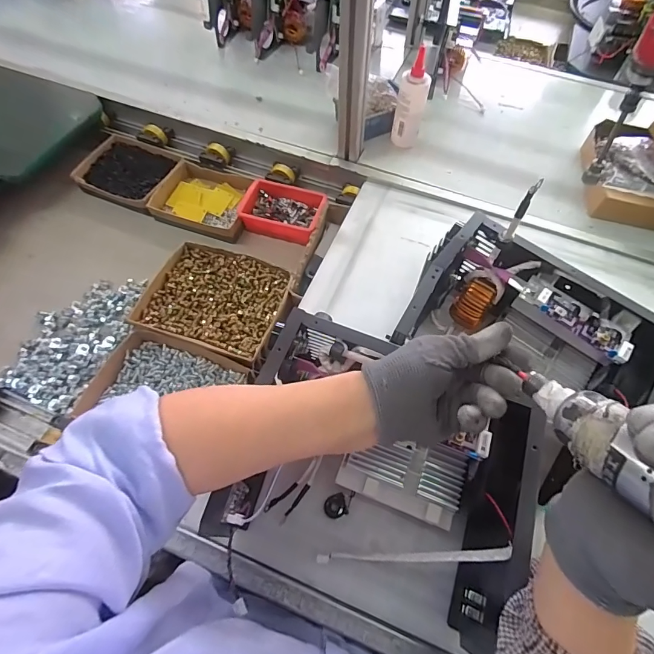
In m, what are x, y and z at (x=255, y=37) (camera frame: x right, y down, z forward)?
(-0.159, -0.652, 0.840)

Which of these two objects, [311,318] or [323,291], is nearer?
[311,318]

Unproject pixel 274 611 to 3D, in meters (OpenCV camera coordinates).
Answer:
(-0.050, 0.282, 0.431)

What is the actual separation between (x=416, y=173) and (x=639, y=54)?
0.374m

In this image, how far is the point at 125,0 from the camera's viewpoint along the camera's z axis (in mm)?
1077

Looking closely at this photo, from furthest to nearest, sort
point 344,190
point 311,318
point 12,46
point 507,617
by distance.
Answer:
1. point 12,46
2. point 344,190
3. point 311,318
4. point 507,617

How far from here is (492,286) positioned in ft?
1.579

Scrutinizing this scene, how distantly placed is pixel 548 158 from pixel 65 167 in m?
0.946

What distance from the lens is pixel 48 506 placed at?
256 millimetres

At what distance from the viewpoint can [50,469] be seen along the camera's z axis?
27.4cm

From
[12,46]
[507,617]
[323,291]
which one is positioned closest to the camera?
[507,617]

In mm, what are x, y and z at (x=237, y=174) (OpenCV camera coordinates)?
(-174, -304, 769)

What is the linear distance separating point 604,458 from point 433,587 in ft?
1.003

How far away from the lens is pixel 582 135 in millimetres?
746

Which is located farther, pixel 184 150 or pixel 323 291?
pixel 184 150

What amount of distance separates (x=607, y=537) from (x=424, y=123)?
2.573 ft

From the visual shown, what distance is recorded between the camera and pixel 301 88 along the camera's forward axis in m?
0.823

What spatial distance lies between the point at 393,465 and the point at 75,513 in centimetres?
29.8

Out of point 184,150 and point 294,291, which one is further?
point 184,150

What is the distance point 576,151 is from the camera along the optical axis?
2.394 ft

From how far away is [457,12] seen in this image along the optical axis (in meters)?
0.732

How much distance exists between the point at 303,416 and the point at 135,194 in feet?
2.170

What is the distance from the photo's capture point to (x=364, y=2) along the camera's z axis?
1.608 feet
